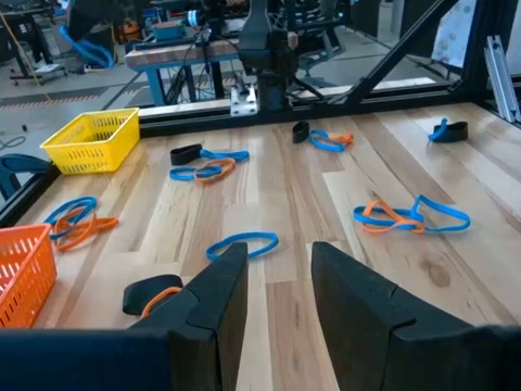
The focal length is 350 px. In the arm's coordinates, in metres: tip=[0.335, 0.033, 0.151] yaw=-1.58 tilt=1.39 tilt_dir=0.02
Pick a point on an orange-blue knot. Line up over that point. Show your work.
Orange-blue knot: pixel (410, 217)
Where the gripper would land: below the picture
Gap right in the picture ≈ 0.138 m
Gap up in the picture ≈ 0.225 m
Picture right, in the arm's axes = (cos(yaw), sin(yaw)) = (cos(-1.58), sin(-1.58)) = (-0.009, -1.000)
Picture up, in the arm's axes = (-sin(yaw), cos(yaw)) = (1.000, -0.009)
Move = gap right × picture right + gap up × picture up = 0.138 × (-0.009, -1.000) + 0.225 × (1.000, -0.009) = (0.224, -0.140) m
Target = tip + move = (0.335, 0.033) + (0.224, -0.140) = (0.559, -0.107) m
Length of the move = √(0.224² + (-0.140)²) = 0.264 m
Lined up before the move (within 0.02 m)? 0.264 ≥ 0.02, so no
